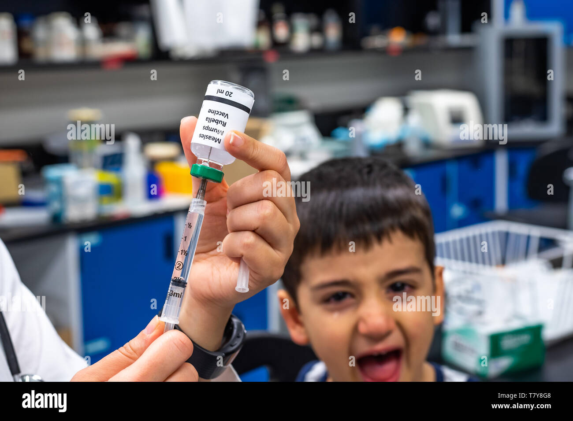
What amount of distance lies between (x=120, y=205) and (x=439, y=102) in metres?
1.90

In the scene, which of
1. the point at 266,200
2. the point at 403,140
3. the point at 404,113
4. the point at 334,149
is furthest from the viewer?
the point at 404,113

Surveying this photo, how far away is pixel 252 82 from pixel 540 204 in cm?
135

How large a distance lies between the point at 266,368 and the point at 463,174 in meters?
2.29

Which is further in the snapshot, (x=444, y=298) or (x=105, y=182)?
(x=105, y=182)

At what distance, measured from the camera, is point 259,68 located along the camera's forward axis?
3053mm

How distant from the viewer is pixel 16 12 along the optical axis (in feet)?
8.21

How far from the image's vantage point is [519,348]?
105 centimetres

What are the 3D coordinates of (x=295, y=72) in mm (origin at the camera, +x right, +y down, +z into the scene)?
(48, -734, 3568)

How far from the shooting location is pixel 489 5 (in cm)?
418

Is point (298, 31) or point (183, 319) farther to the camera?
point (298, 31)

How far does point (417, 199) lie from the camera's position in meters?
0.91

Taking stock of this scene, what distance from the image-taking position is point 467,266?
1158 millimetres

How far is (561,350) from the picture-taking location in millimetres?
1123

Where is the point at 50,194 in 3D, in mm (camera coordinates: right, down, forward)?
(-703, -47, 2006)

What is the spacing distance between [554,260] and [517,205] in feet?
7.76

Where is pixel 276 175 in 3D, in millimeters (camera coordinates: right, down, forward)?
(-8, -27, 525)

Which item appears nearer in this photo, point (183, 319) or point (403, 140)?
point (183, 319)

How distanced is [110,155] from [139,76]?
2.71ft

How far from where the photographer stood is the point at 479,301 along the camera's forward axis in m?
1.14

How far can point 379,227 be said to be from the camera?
2.95ft

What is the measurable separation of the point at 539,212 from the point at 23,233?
173 centimetres

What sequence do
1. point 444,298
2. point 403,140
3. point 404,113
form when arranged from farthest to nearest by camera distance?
point 404,113 > point 403,140 > point 444,298
